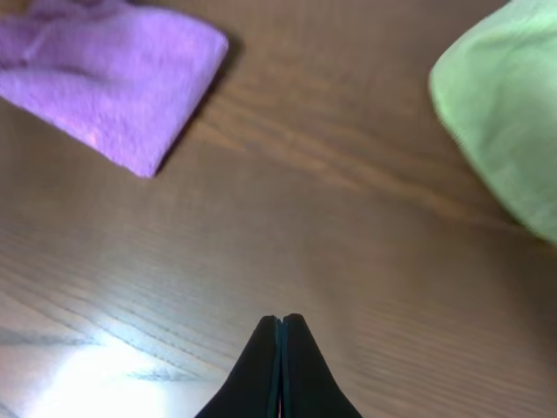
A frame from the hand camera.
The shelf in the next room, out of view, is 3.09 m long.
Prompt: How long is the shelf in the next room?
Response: 3.09 m

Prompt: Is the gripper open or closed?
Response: The gripper looks closed, with its tips together or nearly so.

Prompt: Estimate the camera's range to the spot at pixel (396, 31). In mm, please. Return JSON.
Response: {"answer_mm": 344}

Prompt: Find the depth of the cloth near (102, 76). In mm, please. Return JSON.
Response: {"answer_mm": 288}

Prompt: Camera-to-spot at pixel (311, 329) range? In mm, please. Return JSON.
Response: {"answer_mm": 291}

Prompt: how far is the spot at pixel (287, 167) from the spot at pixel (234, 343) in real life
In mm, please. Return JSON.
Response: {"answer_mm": 146}

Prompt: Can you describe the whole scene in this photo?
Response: A purple cloth lies at the upper left of a brown wooden surface, and a light green piece of fabric is partly visible at the upper right. Dark gripper tips point in from the bottom edge, and a bright patch of light reflects off the wood at the lower left.

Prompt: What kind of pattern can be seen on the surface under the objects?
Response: It has a streaky wood grain pattern.

